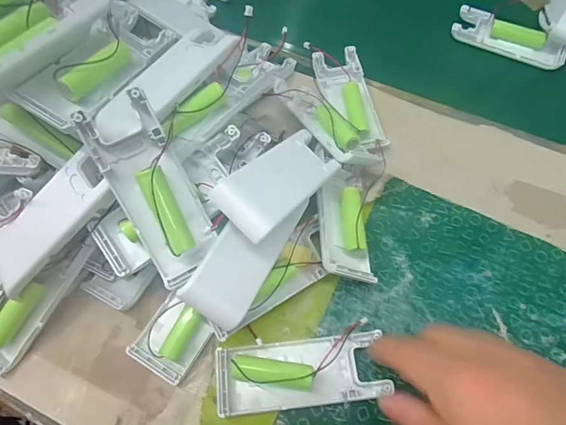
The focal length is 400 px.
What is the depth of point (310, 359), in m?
0.233
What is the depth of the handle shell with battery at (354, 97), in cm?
33.2
